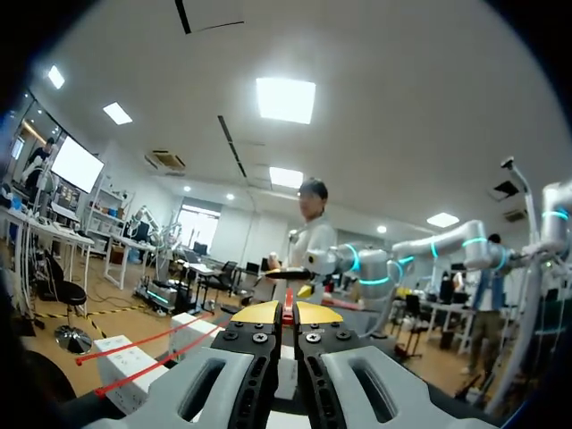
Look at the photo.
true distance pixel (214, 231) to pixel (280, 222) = 6.4 feet
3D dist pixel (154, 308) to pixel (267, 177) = 9.9 feet
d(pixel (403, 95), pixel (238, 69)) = 5.3 feet
